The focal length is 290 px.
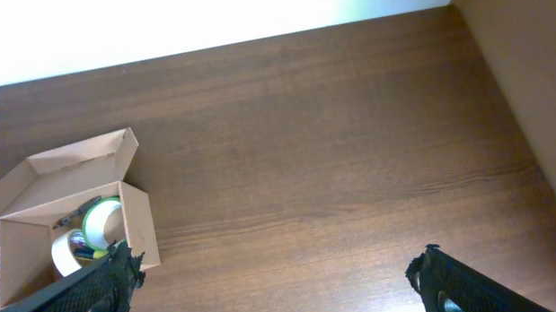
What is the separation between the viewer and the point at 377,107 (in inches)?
23.85

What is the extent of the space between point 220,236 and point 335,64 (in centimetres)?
43.4

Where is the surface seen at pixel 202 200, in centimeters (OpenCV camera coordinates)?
(-14.1, 8.3, 54.7)

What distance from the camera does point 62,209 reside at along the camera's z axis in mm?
488

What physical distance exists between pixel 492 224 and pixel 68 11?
850mm

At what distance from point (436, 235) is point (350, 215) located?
0.512ft

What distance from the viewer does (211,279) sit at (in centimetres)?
50.1

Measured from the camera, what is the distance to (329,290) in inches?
19.33

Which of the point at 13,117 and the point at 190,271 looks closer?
the point at 190,271

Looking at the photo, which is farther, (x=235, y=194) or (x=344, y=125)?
(x=344, y=125)

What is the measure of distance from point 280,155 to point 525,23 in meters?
0.52

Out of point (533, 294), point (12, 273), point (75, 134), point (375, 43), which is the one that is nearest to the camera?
point (12, 273)

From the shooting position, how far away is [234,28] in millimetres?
626

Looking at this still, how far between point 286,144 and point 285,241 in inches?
7.31

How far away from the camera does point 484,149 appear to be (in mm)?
570

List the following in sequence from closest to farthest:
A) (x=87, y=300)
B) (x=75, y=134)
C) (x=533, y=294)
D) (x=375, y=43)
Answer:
1. (x=87, y=300)
2. (x=533, y=294)
3. (x=75, y=134)
4. (x=375, y=43)

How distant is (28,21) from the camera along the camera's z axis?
0.52m

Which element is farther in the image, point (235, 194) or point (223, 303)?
point (235, 194)

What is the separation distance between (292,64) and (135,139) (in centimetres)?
36.4

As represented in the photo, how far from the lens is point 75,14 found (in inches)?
20.46

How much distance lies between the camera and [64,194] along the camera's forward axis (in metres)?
0.47

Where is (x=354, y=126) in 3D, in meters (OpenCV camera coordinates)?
(0.155, -0.059, 0.592)

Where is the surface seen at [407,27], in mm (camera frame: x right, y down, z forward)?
(302, -301, 675)
